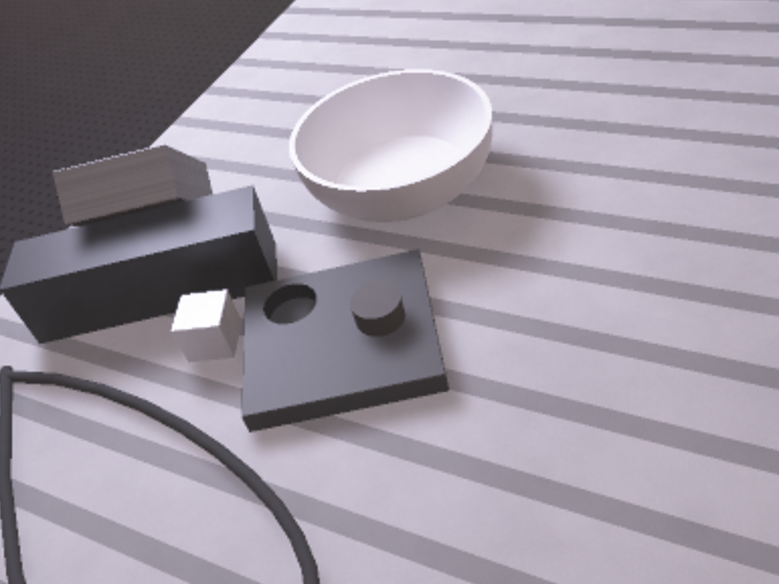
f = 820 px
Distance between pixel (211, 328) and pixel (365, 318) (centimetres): 8 centimetres
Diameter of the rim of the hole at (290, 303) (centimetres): 3 centimetres
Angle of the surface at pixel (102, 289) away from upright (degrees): 0°
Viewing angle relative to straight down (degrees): 46°
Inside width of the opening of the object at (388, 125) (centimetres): 11 centimetres
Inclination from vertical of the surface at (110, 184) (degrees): 42°
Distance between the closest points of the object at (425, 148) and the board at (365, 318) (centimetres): 2 centimetres
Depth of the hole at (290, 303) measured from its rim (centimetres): 1 centimetre
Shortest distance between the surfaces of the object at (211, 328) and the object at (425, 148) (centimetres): 7 centimetres
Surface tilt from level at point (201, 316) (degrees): 1°
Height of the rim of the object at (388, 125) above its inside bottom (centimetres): 4 centimetres
